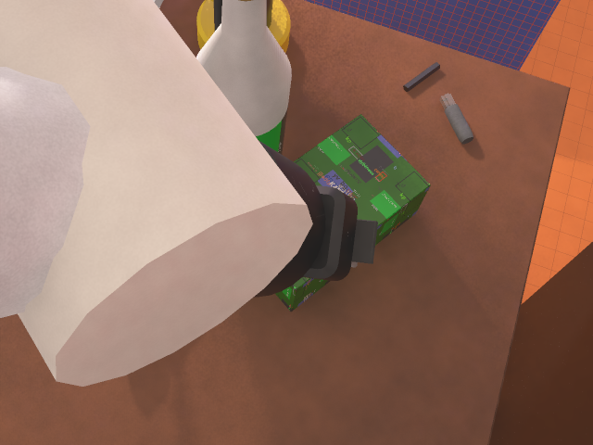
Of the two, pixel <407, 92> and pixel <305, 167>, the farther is pixel <407, 92>.
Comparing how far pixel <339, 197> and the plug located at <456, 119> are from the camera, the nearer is pixel <339, 197>.
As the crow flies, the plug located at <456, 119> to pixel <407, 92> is 63mm.
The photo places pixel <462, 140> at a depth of 782mm.
